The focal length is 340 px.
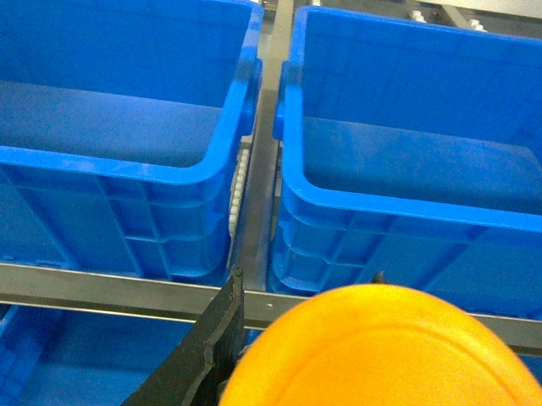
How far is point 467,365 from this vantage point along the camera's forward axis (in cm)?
6.5

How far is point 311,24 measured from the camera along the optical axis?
42.3 centimetres

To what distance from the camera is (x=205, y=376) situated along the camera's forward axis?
6.9cm

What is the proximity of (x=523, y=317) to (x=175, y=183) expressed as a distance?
36.7 cm

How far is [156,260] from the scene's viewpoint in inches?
11.79

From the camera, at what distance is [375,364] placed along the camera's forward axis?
2.53 inches

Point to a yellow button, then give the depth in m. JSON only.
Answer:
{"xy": [380, 350], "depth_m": 0.066}

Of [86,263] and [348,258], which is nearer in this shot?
[348,258]

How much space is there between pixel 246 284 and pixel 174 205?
12.8 centimetres

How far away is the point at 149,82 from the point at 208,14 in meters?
0.142

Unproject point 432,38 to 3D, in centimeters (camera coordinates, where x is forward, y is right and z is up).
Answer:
(42.9, 19.8, 22.2)

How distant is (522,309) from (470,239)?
16.1 centimetres

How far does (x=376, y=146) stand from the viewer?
0.512m

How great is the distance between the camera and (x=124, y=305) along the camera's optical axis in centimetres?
36.1

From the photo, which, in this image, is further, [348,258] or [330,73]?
[330,73]

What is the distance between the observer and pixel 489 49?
43.6cm

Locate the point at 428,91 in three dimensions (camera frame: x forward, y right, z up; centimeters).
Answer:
(48.8, 21.9, 17.4)

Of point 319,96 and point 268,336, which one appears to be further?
point 319,96
